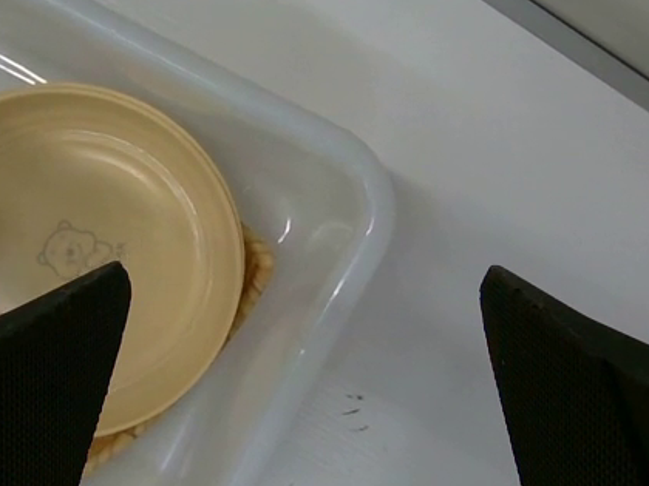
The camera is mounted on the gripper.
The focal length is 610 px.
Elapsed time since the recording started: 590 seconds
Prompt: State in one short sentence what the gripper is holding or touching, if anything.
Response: The gripper isn't holding anything.

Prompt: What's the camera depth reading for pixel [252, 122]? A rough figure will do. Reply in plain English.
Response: From the lens, pixel [252, 122] is about 30 centimetres away.

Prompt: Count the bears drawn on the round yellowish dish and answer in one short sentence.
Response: There is one bear drawn on it.

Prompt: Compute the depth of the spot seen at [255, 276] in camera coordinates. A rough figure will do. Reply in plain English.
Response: The spot seen at [255, 276] has a depth from the camera of 36 centimetres.

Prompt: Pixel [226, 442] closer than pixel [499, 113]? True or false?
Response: True.

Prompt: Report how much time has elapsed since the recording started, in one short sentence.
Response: 590 seconds have elapsed since the recording started.

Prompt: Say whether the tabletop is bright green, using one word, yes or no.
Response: No

